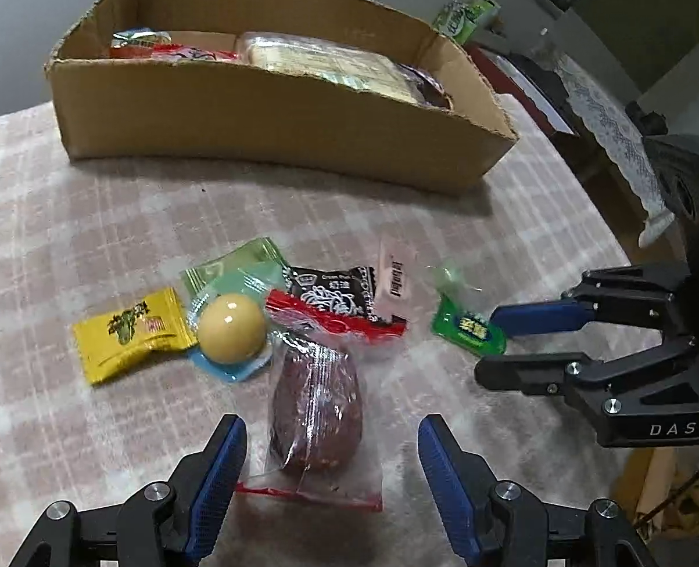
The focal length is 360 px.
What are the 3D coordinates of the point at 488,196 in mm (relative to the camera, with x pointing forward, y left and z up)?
(257, -107, 69)

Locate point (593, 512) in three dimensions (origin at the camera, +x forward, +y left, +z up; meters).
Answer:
(0.054, -0.056, -0.049)

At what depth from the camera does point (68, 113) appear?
0.11m

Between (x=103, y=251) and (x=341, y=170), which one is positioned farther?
(x=341, y=170)

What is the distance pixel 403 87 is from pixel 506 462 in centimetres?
22.9

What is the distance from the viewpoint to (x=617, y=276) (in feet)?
0.54

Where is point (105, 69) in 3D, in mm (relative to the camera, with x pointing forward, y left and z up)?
(100, 95, 91)

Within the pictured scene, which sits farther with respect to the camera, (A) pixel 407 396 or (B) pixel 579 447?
(B) pixel 579 447

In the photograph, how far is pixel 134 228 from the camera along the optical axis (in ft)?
0.46

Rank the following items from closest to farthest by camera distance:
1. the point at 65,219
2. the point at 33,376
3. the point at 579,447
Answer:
the point at 33,376 → the point at 65,219 → the point at 579,447

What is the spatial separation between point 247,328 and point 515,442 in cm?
15.0

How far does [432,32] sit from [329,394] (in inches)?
12.12

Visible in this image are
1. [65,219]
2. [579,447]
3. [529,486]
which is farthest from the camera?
[579,447]

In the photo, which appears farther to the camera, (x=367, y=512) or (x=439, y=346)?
(x=439, y=346)

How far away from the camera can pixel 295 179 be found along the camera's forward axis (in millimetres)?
187

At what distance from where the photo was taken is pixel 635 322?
0.485ft

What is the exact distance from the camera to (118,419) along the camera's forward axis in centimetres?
10.4

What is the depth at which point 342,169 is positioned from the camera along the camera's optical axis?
0.20 meters

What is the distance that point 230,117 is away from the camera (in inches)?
5.75

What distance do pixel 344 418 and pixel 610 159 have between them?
49.26 inches

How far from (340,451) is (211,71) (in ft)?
0.49

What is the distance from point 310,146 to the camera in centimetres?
17.5

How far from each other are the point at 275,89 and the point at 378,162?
0.249 ft
